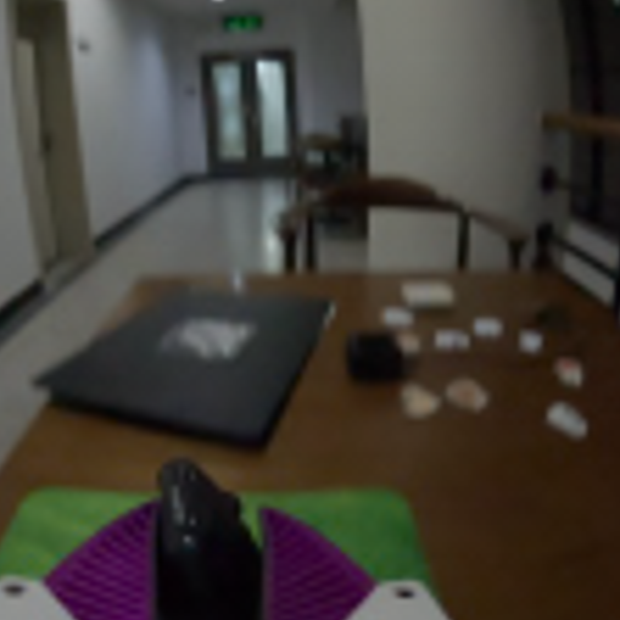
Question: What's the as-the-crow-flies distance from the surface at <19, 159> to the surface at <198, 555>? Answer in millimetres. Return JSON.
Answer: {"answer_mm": 2928}

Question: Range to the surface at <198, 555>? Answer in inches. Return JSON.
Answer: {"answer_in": 4.4}

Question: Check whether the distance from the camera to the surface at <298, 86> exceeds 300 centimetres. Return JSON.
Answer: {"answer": true}

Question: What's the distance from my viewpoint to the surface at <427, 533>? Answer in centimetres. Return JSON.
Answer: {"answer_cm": 27.9}

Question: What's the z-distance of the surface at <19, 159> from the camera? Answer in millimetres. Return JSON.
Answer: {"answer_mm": 2366}

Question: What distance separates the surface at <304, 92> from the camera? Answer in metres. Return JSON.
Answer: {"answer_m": 6.313}

